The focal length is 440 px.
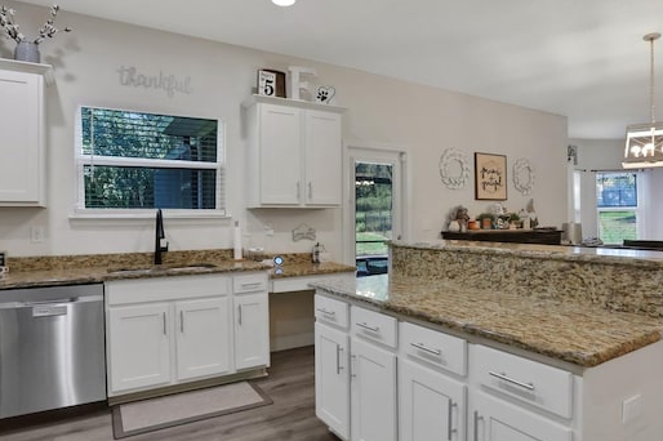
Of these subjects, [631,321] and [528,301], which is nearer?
[631,321]

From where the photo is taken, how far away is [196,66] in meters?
3.82

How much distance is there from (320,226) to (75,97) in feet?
7.66

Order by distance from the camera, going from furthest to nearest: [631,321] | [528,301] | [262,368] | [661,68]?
[661,68]
[262,368]
[528,301]
[631,321]

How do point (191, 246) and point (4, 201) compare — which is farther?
point (191, 246)

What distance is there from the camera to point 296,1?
3.18 meters

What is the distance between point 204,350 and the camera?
324 cm

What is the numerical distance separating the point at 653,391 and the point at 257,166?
10.0 feet

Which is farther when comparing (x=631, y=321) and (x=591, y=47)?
(x=591, y=47)

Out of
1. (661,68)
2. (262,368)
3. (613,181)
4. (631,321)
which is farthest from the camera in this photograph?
(613,181)

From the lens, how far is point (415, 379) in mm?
1799

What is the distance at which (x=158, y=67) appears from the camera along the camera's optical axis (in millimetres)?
3669

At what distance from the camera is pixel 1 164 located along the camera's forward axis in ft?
9.49

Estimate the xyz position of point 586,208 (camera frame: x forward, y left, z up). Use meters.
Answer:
(8.31, -4.85, 0.23)

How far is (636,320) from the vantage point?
1544 millimetres

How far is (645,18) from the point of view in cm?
340

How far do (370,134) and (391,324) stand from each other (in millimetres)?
3086

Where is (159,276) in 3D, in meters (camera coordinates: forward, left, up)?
(3.07, 1.20, -0.39)

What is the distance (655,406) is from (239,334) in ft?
8.62

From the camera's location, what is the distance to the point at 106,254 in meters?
3.44

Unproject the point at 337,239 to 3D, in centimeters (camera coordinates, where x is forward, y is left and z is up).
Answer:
(452, -6, -19)

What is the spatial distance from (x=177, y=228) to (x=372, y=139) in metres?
2.20

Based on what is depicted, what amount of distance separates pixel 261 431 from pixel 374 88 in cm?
353
